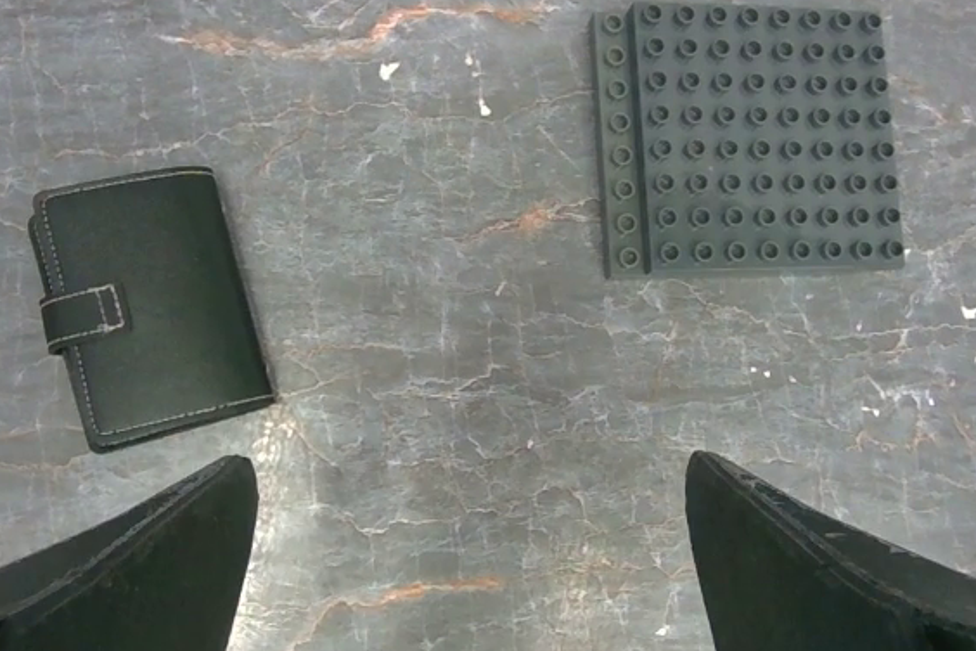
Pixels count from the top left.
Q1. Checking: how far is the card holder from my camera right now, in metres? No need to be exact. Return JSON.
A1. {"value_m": 0.30}

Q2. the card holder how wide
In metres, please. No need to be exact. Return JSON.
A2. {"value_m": 0.08}

